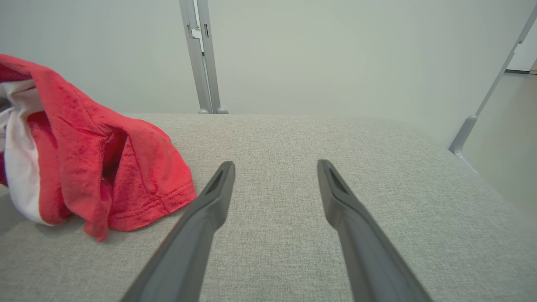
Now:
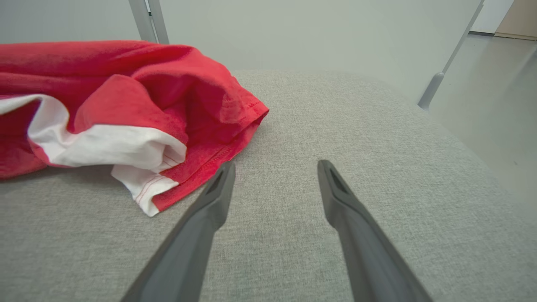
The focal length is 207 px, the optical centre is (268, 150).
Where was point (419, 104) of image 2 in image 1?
[450, 148]
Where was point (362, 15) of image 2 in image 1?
[393, 62]
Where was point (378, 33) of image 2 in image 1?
[408, 77]
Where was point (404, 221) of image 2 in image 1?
[443, 270]
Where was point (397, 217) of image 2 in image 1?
[437, 265]
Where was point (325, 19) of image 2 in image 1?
[358, 65]
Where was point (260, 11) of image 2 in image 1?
[298, 58]
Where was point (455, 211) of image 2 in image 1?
[491, 263]
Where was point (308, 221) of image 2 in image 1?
hidden
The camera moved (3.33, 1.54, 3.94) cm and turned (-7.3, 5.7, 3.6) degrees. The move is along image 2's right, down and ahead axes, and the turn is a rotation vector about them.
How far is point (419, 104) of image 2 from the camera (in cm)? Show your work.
In image 1: (450, 148)
Lens distortion: small
With the camera's turn undone = (450, 148) rotated by (7.3, -5.7, -3.6) degrees = (417, 112)
Parallax in y = 112 - 104 = 8 px, too small to triangulate
Depth ≈ 84.0 cm
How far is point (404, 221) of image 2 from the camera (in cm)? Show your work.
In image 1: (443, 270)
Lens distortion: too large to triangulate
Depth ≈ 16.1 cm
